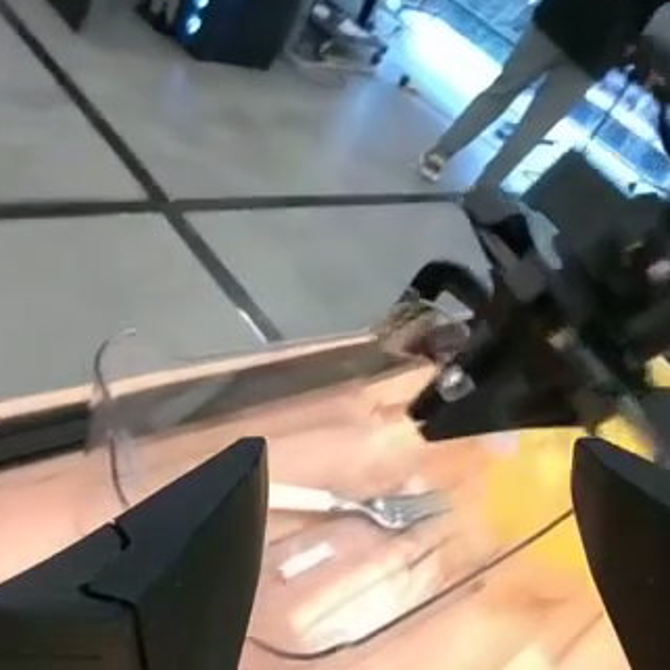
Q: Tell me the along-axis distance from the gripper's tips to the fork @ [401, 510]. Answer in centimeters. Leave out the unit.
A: 29.4
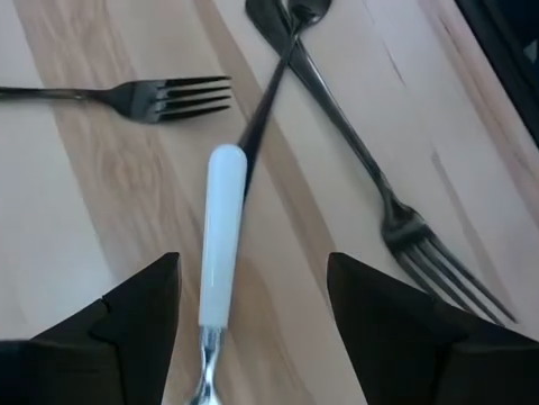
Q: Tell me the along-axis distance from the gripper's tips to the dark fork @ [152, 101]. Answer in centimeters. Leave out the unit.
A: 9.6
